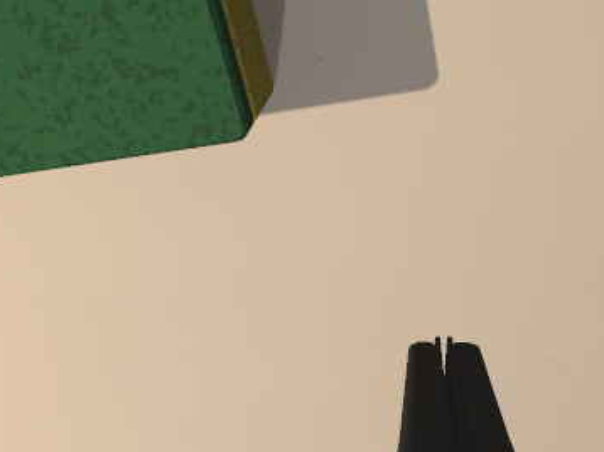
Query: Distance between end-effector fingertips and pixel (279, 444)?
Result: approx. 5.0 in
